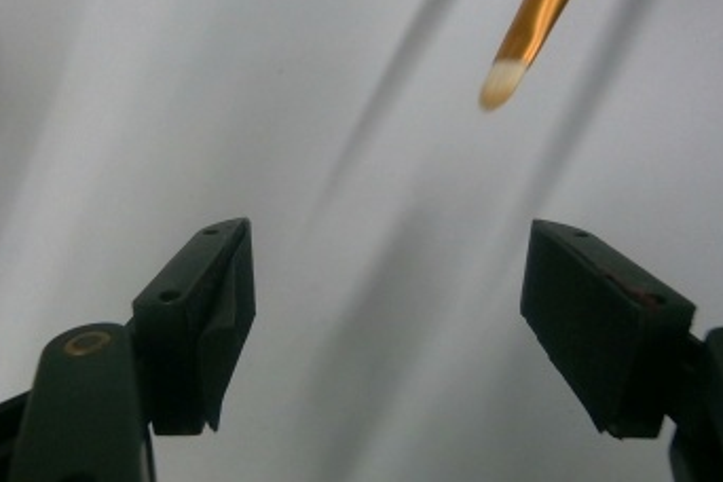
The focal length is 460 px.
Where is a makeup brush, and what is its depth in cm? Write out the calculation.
Pixel: (531, 39)
Opposite edges: (508, 30), (540, 46)
Span in pixels = sqrt((540 - 508)^2 + (46 - 30)^2) = 36 px
Real span ≈ 1.1 cm
Distance from the camera = focal length * real span / span in pixels = 460 * 1.1 / 36 = 14.1 cm
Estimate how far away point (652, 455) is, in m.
0.16
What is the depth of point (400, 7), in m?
0.15
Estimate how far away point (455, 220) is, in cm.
15.5
